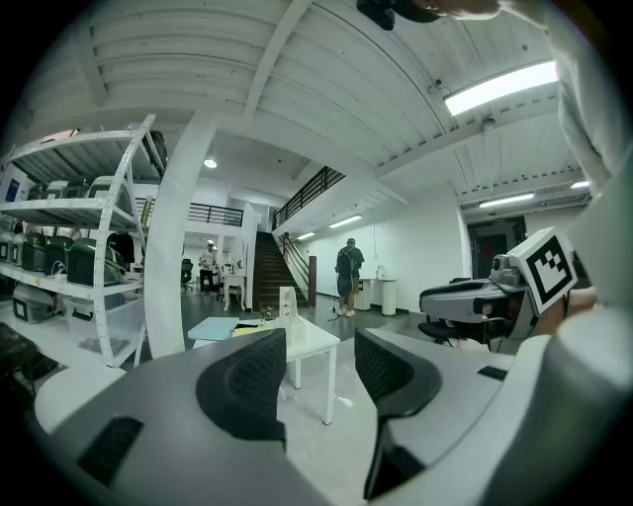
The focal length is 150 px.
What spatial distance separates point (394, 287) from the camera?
2.843m

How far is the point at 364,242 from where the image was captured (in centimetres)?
395.1

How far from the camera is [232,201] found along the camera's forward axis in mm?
6794

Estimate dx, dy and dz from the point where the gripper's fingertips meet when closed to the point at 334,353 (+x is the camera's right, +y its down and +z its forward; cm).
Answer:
(9.2, 56.0, 73.0)

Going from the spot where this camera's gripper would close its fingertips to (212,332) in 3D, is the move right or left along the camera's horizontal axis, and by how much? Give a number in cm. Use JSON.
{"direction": "left", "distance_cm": 63.2}

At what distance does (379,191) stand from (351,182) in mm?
719

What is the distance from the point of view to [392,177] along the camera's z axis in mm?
2337

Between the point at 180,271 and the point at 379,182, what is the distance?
2.877m

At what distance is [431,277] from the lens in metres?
2.450

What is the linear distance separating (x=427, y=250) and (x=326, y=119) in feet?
9.157

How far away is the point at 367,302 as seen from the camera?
10.988 feet

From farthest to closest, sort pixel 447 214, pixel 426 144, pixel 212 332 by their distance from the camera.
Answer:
pixel 447 214 → pixel 426 144 → pixel 212 332

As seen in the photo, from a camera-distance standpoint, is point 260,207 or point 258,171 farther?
point 260,207

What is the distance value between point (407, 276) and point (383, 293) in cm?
64.1

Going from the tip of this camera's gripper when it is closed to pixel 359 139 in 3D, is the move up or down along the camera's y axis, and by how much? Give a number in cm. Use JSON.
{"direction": "up", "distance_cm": 160.0}

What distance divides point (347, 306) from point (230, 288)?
2620 mm

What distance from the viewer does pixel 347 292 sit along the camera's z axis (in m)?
2.722

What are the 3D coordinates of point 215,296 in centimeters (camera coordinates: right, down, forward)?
(-312.8, 125.0, 391.8)

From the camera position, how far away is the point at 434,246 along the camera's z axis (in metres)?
2.451

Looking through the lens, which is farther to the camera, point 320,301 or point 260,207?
point 260,207

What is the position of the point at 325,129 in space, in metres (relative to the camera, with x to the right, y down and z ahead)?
(0.087, -1.561, 1.534)

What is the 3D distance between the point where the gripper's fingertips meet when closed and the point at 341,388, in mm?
1670

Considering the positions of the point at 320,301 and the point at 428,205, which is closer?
the point at 428,205

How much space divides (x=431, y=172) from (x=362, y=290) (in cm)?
279.6

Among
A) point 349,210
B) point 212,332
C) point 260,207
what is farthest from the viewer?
point 260,207

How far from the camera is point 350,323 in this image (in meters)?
2.465

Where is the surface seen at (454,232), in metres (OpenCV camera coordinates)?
(2.450, -0.416, 2.148)
